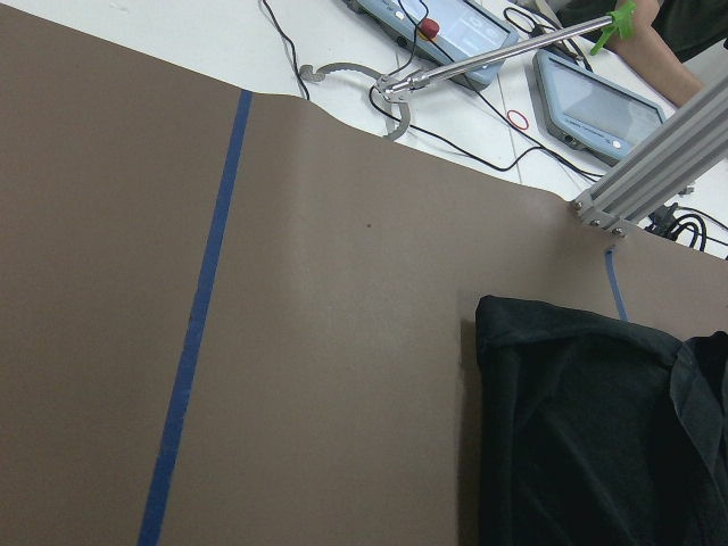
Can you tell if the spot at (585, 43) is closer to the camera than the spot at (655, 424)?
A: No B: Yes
A: No
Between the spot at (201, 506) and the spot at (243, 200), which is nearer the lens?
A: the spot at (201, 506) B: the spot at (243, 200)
A: the spot at (201, 506)
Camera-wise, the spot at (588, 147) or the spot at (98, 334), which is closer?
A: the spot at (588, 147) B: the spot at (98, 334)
B: the spot at (98, 334)
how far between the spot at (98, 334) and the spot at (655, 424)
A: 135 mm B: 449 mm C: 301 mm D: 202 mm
B: 449 mm
